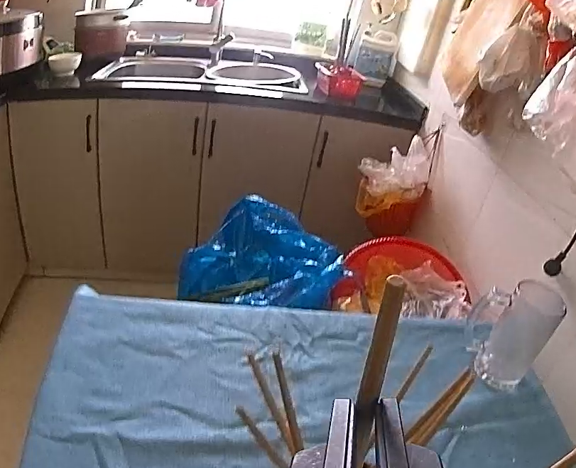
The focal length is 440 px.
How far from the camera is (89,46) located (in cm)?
147.5

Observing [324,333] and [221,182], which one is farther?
[221,182]

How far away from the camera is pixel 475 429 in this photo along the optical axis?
0.487 meters

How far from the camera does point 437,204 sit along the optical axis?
49.64 inches

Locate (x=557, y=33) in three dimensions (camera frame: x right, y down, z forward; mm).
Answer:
(449, -381, 610)

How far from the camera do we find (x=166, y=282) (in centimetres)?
169.5

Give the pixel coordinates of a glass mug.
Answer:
(519, 344)

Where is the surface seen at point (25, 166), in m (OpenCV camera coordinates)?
(-0.964, -0.275, 1.375)

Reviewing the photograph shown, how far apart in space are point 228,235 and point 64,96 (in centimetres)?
81.9

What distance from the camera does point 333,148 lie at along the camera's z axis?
1465mm

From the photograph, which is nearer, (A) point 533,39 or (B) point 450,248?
(A) point 533,39

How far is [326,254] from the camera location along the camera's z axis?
873 mm

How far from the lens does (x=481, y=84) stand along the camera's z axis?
0.877 meters

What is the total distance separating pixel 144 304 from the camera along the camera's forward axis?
0.598 m

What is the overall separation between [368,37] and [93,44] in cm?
108.8

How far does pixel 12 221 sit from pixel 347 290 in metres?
1.300

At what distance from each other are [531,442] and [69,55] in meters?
1.731

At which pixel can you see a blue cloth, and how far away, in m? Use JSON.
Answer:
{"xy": [143, 394], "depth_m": 0.472}

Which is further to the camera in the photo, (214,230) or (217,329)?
(214,230)
